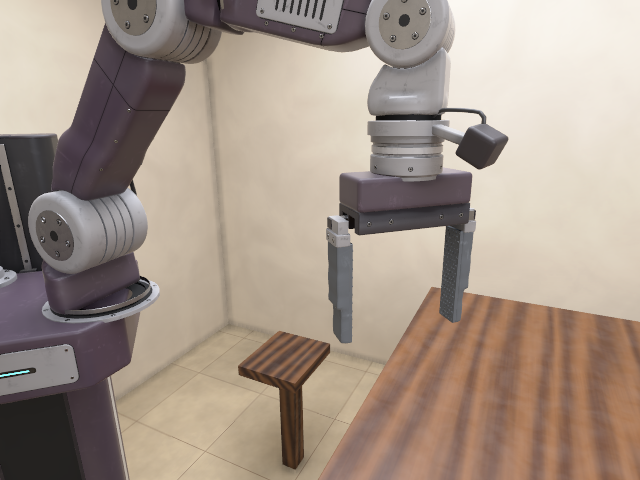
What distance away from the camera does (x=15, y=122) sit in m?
1.444

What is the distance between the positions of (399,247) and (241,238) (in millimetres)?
971

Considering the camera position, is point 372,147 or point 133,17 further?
point 133,17

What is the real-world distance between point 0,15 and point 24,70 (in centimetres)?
17.2

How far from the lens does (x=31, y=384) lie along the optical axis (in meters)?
0.482

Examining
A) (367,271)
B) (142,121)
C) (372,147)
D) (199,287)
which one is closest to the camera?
(372,147)

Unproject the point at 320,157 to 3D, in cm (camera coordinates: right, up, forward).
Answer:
(0.3, 42.1, 208.3)

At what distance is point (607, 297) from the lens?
5.486ft

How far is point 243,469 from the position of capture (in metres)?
1.584

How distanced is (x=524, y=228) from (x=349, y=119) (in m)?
0.929

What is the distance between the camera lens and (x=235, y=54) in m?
2.145

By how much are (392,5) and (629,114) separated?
63.72 inches

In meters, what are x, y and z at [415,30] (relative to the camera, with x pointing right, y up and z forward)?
(0.071, 0.156, 0.304)

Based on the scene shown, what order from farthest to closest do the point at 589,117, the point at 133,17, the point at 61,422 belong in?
the point at 589,117 > the point at 61,422 > the point at 133,17

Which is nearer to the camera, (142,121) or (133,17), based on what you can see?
(133,17)

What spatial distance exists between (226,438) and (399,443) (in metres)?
1.255

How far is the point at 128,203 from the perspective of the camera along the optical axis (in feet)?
1.780

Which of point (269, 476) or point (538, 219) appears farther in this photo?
point (538, 219)

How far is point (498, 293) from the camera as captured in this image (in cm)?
186.4

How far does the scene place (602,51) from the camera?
147.3 centimetres

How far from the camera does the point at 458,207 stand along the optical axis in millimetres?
369

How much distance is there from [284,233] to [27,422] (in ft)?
5.382

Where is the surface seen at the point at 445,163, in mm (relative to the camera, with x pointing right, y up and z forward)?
(558, 340, 1818)
